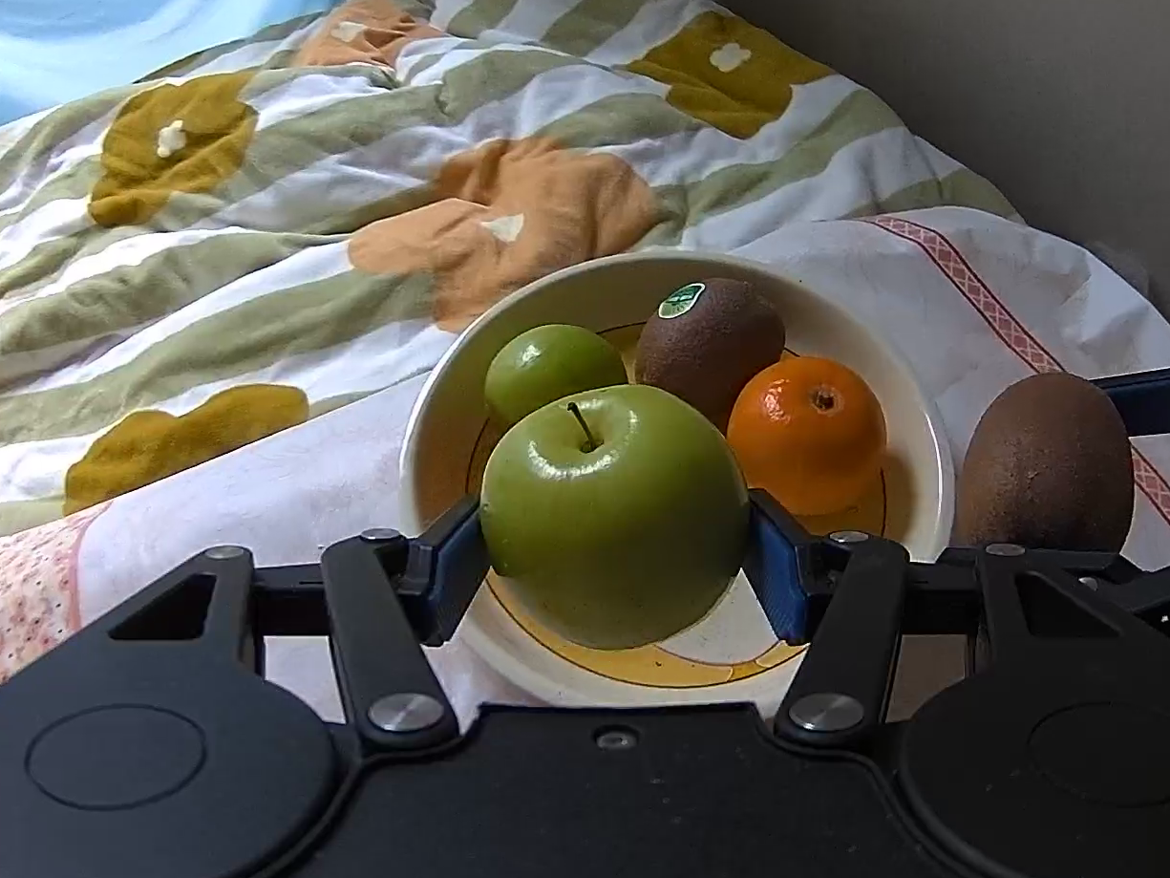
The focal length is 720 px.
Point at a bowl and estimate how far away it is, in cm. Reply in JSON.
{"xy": [731, 654], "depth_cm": 22.6}
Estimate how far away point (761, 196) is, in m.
0.665
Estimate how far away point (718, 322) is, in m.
0.271
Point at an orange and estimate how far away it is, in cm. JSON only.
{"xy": [805, 426], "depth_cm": 23.5}
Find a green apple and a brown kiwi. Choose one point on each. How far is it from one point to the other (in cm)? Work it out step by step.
Green apple: pixel (614, 503), depth ≈ 11.9 cm
Brown kiwi: pixel (1049, 452), depth ≈ 14.5 cm
Gap in the image plane ≈ 10.2 cm
Depth gap = 14.5 − 11.9 = 2.6 cm
Total distance = √(gap in the image plane² + depth gap²) = √(10.2² + 2.6²) = 10.5 cm
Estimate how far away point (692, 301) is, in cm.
27.8
